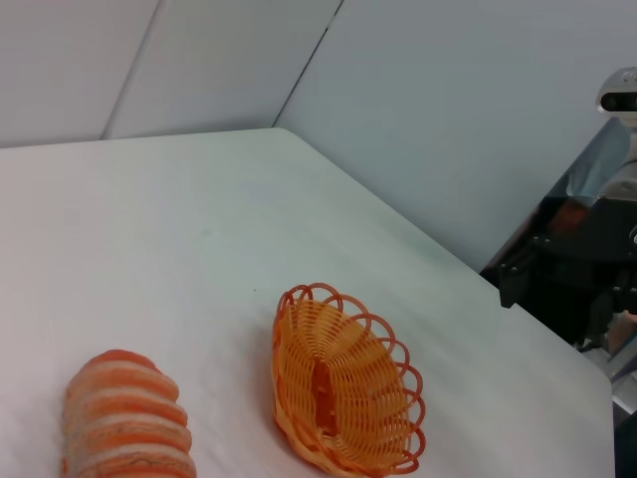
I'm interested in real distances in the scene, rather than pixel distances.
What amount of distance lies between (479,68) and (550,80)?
0.095 metres

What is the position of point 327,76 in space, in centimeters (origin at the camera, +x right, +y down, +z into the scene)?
(2.5, -25.9, 94.9)

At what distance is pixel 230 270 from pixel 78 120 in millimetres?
204

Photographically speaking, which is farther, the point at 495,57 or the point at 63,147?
the point at 495,57

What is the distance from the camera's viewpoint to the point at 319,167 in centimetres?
92.8

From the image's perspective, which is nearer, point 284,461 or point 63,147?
point 284,461

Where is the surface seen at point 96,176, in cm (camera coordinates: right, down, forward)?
(-20.3, -6.1, 57.5)

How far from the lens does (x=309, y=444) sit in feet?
1.330

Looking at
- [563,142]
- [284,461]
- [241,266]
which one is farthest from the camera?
[563,142]

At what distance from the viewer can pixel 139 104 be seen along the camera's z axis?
0.648 metres

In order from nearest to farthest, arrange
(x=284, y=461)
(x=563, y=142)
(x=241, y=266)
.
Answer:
(x=284, y=461) < (x=241, y=266) < (x=563, y=142)

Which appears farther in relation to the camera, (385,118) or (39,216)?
(385,118)

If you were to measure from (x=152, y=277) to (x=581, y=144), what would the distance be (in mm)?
606

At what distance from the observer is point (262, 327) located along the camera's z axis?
51.9 centimetres

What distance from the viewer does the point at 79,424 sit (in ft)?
1.003

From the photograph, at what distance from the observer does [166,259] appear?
52.6 cm

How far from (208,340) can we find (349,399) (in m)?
0.119

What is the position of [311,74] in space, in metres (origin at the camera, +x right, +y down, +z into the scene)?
(-0.002, -0.264, 0.959)

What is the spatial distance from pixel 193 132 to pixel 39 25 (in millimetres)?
323

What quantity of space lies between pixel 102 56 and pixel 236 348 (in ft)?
0.952

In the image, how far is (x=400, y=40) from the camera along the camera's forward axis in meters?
0.881

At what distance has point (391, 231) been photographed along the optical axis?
86.8cm

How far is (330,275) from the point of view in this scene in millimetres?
662
